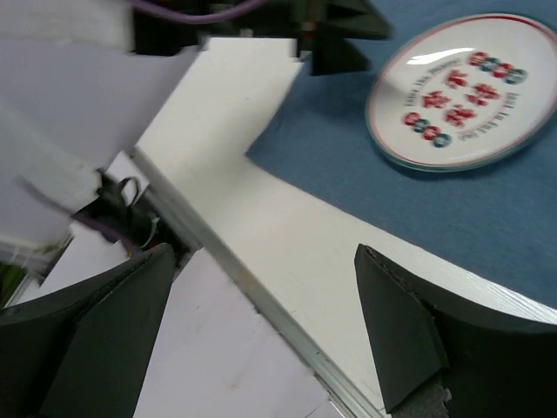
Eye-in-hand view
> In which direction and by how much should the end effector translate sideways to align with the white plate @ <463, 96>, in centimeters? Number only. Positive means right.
+20.5
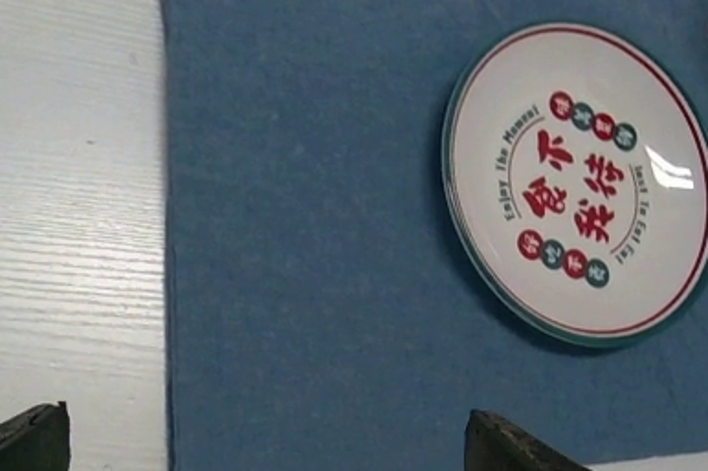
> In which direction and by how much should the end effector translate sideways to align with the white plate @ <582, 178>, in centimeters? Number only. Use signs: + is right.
+18.5
